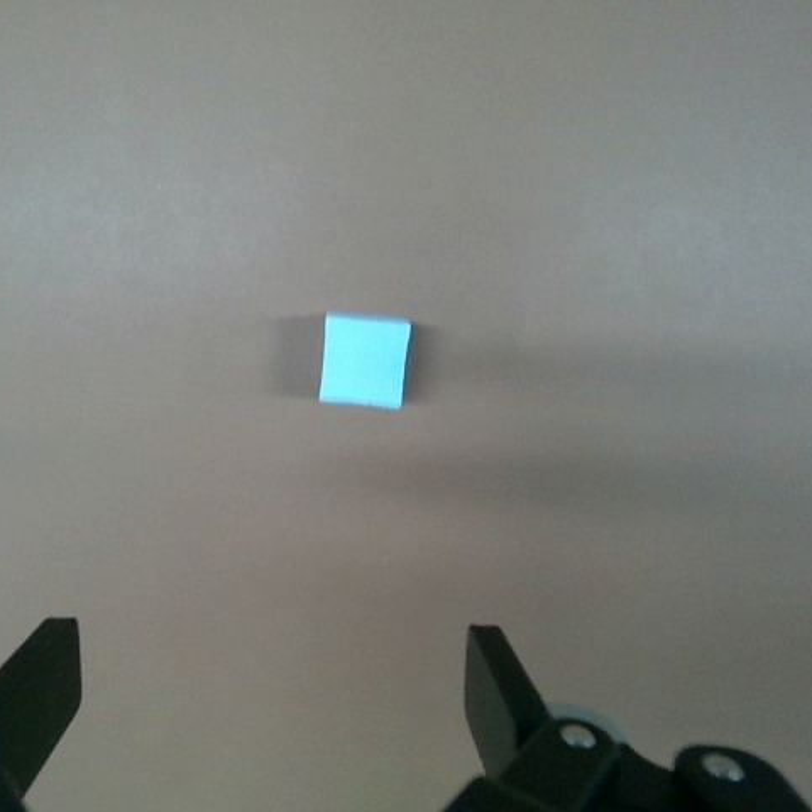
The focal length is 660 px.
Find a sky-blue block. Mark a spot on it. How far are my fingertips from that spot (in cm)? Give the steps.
Where the fingertips would meet: at (273, 661), depth ≈ 16.4 cm
Sky-blue block: at (364, 364), depth ≈ 46.0 cm
Ahead = object depth − fingertip depth = 46.0 − 16.4 = 29.6 cm
Right of the fingertips ≈ 4.5 cm
Down from the fingertips ≈ -9.6 cm
Distance = √(ahead² + right² + down²) = √(29.6² + 4.5² + (-9.6)²) = 31.4 cm
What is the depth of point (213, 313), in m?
0.518
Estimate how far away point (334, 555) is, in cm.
55.0
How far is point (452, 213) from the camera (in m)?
0.497
